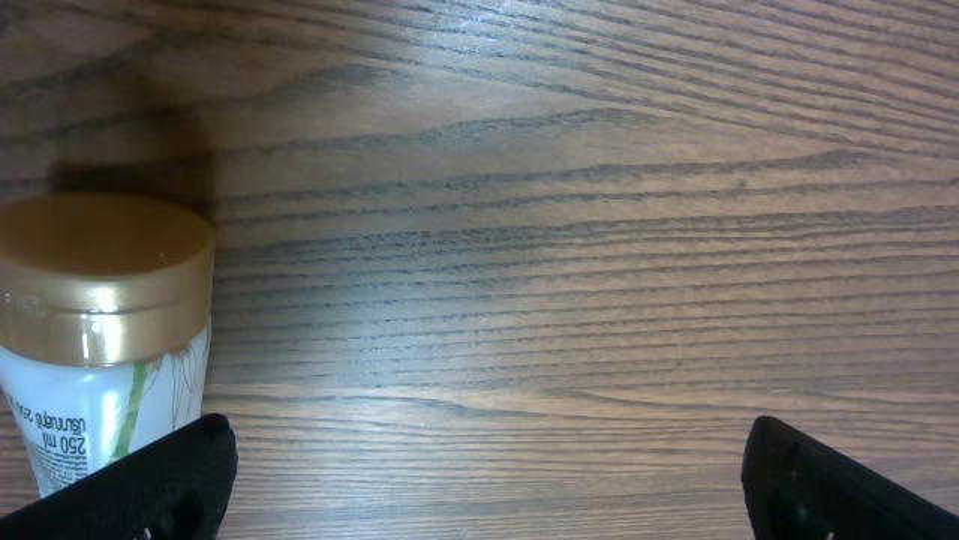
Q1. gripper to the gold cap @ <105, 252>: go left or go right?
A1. left

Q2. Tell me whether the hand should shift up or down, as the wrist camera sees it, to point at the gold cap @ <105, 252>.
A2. up

